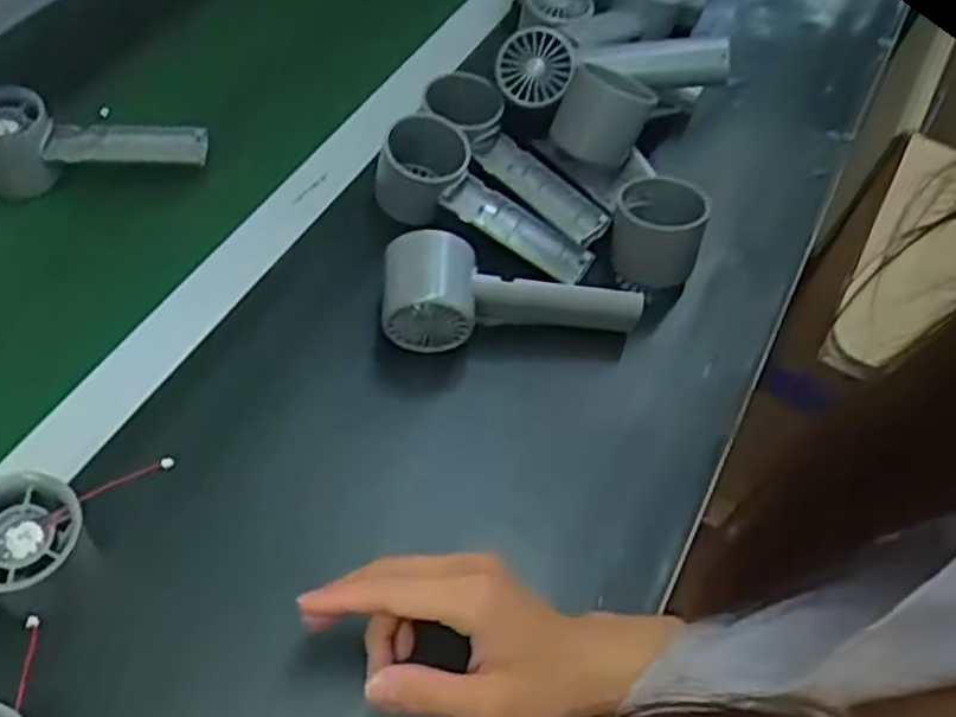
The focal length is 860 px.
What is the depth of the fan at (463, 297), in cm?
52.0
